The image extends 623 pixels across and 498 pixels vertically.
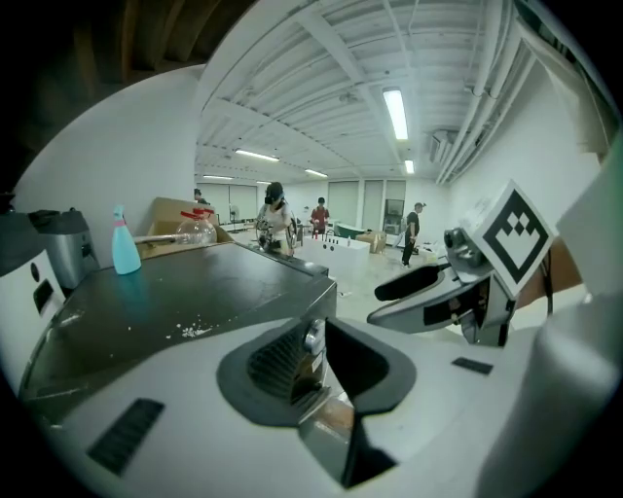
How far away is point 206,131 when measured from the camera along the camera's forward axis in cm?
210.4

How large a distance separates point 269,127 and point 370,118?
1.758 metres

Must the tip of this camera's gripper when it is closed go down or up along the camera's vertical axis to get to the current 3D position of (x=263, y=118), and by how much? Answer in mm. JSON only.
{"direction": "up", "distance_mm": 2213}

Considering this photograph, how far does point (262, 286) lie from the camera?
10.85 inches

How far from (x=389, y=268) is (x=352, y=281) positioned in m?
1.196

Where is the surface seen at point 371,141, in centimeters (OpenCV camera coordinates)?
(127.4, -227.0, 265.1)

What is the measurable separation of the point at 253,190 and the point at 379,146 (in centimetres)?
433.7

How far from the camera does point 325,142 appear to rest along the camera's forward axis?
2985 mm

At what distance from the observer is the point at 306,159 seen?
4.070m

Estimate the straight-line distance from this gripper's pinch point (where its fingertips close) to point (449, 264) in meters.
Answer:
0.157

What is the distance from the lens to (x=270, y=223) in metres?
1.495

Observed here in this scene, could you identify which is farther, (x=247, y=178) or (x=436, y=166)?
(x=247, y=178)

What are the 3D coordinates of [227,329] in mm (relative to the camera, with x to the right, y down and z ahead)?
(-110, 108, 162)

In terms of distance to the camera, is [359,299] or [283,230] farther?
[359,299]

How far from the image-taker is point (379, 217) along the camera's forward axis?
4693 millimetres

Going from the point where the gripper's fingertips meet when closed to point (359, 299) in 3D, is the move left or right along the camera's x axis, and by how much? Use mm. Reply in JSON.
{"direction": "right", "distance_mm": 722}

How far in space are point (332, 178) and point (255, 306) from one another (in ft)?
17.704

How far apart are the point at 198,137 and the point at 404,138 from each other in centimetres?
396.9

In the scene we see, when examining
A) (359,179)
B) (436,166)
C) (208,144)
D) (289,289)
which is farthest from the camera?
(359,179)

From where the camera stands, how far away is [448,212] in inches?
134.56

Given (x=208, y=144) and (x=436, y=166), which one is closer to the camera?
(x=208, y=144)

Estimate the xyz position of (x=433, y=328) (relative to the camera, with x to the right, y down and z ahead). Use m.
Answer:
(0.104, 0.070, 0.095)

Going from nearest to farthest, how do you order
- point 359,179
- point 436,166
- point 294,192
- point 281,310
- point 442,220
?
point 281,310 < point 436,166 < point 442,220 < point 359,179 < point 294,192

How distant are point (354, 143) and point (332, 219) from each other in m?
2.702

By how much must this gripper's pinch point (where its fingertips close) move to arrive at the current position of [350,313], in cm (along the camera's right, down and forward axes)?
(50.3, 83.4, 170.0)

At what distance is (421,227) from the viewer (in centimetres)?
399.5

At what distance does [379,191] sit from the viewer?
4.505 metres
